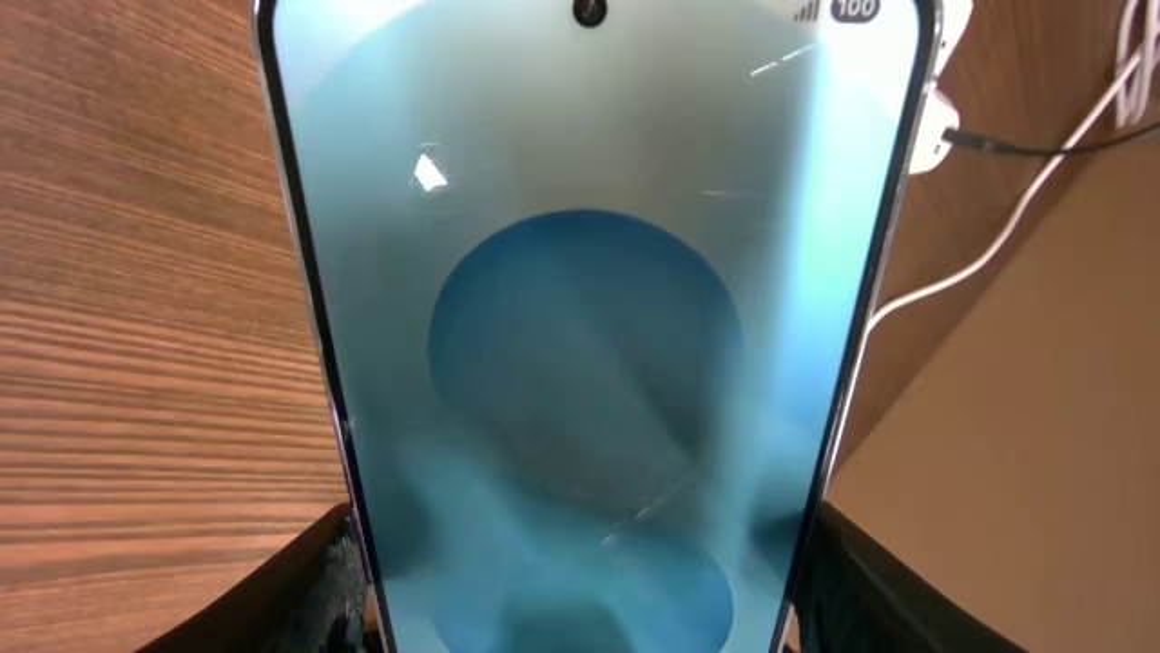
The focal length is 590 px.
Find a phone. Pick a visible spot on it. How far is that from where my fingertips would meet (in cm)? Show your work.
Where the fingertips would meet: at (575, 536), depth ≈ 9.5 cm
Phone: at (593, 178), depth ≈ 6.8 cm
Ahead = object depth - fingertip depth = 6.8 - 9.5 = -2.7 cm
Right of the fingertips ≈ 0.2 cm
Down from the fingertips ≈ -5.1 cm
Total distance = √(ahead² + right² + down²) = √((-2.7)² + 0.2² + (-5.1)²) = 5.8 cm
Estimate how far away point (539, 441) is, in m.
0.08
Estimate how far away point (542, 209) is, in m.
0.07
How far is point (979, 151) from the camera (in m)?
0.52
